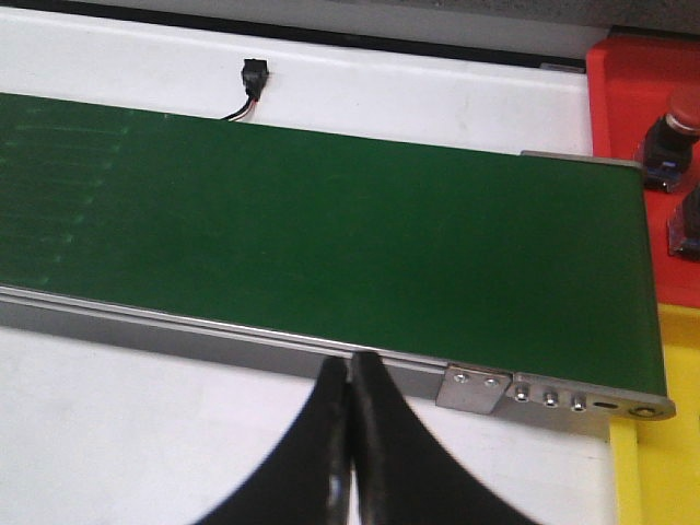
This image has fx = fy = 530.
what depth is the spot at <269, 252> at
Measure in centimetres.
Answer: roughly 32.7 centimetres
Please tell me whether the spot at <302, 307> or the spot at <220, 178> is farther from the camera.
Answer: the spot at <220, 178>
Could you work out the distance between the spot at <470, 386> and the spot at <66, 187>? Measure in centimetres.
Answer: roughly 28.9 centimetres
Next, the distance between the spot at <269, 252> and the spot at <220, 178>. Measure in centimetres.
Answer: roughly 6.9 centimetres
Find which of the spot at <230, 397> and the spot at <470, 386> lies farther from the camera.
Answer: the spot at <230, 397>
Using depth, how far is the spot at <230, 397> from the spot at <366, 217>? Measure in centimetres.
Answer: roughly 14.7 centimetres
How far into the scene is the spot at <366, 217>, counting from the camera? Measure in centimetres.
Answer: roughly 33.7 centimetres
